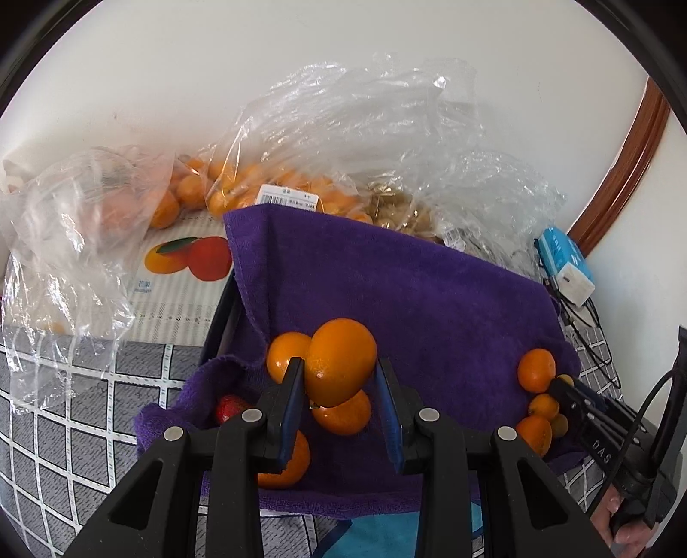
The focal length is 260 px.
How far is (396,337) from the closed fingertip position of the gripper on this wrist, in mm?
80

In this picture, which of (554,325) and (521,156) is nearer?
(554,325)

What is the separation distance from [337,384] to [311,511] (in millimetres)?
66

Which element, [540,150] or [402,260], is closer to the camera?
[402,260]

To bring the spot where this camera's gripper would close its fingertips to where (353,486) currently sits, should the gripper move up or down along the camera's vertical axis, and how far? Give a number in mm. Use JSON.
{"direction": "down", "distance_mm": 75}

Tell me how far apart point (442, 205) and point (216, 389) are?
0.867 feet

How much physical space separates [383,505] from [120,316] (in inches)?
7.00

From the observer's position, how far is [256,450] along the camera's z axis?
0.216 feet

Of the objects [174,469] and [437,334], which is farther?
[437,334]

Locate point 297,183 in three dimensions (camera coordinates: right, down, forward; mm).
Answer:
(-39, -106, 228)

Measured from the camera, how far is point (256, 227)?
0.603ft

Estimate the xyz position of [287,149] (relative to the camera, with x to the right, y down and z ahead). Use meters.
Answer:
(-0.051, -0.144, 0.224)

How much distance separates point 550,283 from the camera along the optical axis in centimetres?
31.4

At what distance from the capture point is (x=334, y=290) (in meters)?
0.208

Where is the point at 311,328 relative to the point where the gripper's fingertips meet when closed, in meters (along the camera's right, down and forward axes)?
(-0.019, -0.013, 0.052)

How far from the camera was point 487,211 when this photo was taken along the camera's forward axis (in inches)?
11.67

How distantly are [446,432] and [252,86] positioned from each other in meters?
0.328

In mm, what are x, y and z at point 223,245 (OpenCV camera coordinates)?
(-103, -47, 217)

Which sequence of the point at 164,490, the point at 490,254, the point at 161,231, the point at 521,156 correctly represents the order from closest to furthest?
the point at 164,490 < the point at 161,231 < the point at 490,254 < the point at 521,156

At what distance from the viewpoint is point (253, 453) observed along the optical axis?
0.064 m

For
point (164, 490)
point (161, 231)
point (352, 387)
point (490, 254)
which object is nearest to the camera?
point (164, 490)

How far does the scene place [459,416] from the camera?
17.0 cm

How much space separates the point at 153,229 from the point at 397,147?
0.882 ft

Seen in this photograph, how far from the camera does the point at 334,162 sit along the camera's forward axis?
0.794ft

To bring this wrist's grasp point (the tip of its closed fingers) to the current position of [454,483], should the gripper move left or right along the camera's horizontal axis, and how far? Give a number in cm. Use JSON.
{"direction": "right", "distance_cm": 2.8}

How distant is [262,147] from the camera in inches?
8.51

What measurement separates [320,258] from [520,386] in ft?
0.720
